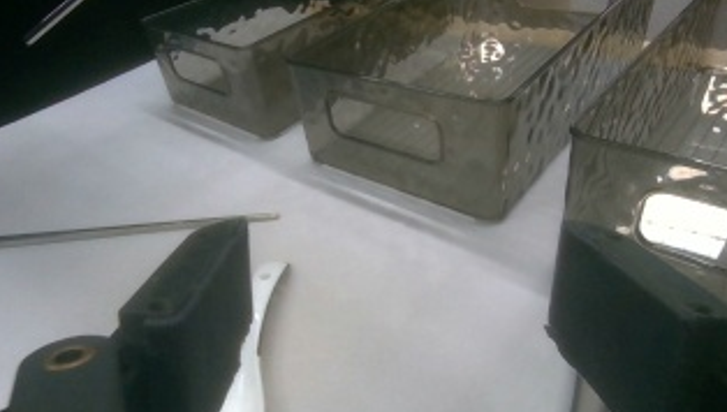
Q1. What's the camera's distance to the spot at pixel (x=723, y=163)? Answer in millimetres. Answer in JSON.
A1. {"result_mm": 299}

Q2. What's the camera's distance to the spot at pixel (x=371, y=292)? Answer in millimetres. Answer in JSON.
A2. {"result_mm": 262}

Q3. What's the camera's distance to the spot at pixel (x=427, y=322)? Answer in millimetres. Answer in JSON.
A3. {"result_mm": 242}

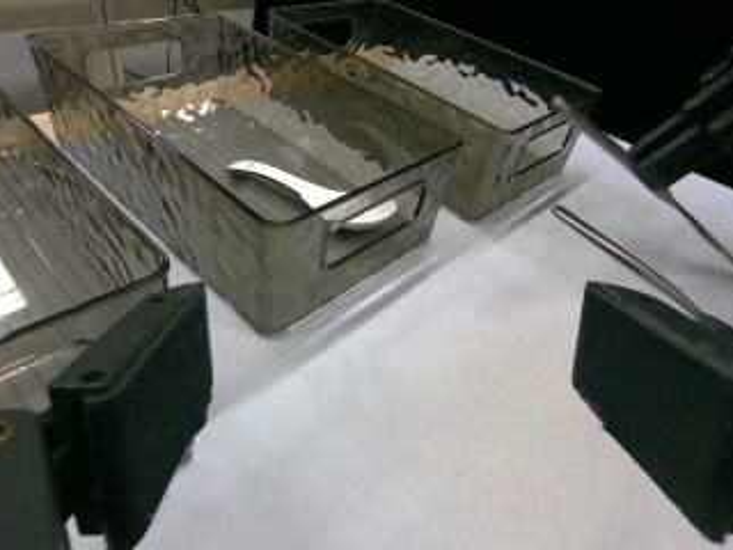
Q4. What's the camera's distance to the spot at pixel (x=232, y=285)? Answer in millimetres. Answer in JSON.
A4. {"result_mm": 262}

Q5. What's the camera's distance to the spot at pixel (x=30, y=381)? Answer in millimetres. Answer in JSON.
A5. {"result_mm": 168}

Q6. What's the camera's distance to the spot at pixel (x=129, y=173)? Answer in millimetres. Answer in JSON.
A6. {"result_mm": 296}

